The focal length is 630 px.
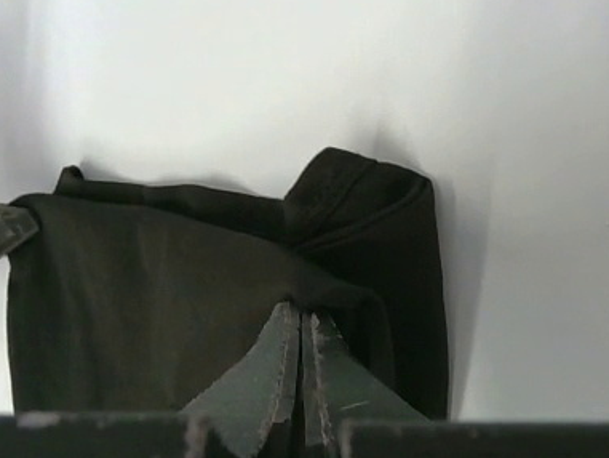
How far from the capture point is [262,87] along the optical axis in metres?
0.239

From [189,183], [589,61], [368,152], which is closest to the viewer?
[589,61]

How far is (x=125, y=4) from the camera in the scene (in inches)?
11.96

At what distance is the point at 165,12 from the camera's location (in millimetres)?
282

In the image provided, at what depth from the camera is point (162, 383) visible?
0.878ft

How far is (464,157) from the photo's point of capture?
7.18 inches

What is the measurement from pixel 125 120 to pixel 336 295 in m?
0.168

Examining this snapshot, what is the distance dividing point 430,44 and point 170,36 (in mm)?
135

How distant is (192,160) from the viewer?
0.870 ft

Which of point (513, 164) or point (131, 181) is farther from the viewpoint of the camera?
point (131, 181)

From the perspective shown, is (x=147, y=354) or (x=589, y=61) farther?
(x=147, y=354)

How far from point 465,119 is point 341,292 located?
0.062 meters

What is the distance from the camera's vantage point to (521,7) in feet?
0.568

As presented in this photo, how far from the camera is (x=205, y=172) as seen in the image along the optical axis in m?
0.259

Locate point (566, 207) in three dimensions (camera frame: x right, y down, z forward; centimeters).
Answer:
(6.8, -0.6, 16.2)

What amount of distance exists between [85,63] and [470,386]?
256 mm

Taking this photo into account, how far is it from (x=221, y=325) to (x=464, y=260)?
0.336 feet

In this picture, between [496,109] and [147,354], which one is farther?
[147,354]

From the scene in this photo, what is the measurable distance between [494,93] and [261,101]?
94 mm

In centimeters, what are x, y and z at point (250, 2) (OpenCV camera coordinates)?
(-2.1, -8.8, 24.6)

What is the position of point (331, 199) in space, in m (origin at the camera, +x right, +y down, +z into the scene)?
(0.009, -0.009, 0.202)

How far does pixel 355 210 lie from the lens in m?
0.199

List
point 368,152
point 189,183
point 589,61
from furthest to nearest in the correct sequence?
point 189,183 → point 368,152 → point 589,61
